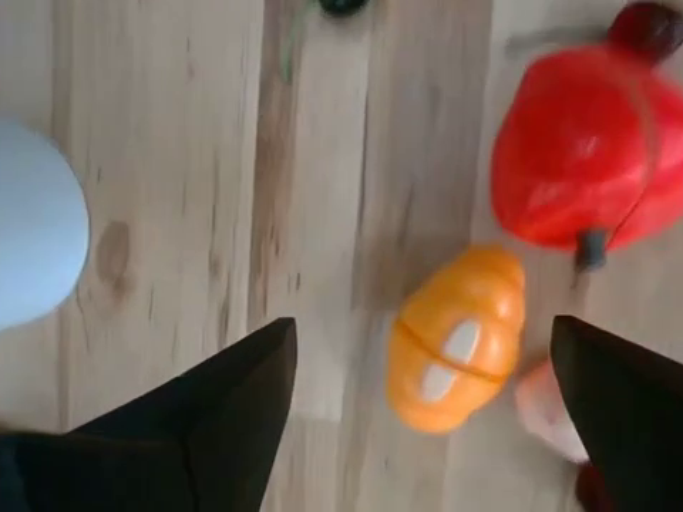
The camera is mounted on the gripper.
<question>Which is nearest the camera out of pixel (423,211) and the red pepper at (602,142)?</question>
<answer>red pepper at (602,142)</answer>
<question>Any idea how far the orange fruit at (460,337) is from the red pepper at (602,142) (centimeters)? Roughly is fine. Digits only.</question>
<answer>7</answer>
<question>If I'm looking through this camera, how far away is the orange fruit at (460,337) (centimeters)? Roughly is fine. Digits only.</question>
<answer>14</answer>
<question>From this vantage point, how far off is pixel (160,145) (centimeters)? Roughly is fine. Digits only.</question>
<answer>20</answer>
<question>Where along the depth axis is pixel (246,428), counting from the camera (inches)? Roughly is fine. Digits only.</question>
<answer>3</answer>
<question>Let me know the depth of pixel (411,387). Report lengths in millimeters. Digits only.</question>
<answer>149</answer>
